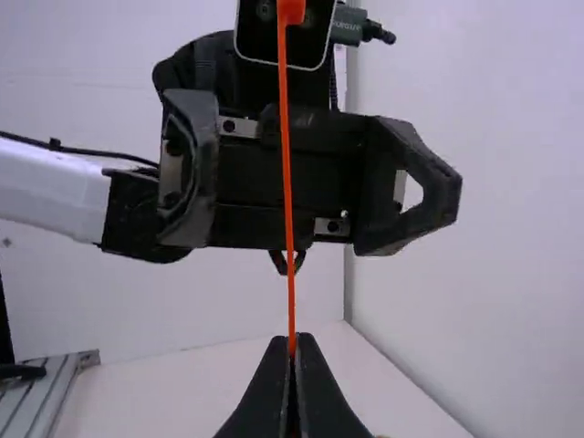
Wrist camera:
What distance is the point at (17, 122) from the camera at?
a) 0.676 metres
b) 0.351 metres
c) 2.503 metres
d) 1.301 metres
a
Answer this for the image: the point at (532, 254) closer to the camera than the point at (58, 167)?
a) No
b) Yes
a
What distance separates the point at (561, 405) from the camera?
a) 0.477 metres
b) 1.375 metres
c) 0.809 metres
a
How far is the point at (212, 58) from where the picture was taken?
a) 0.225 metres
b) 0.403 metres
a
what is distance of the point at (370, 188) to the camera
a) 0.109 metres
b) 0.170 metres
b
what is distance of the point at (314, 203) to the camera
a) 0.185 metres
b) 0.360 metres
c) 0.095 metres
a
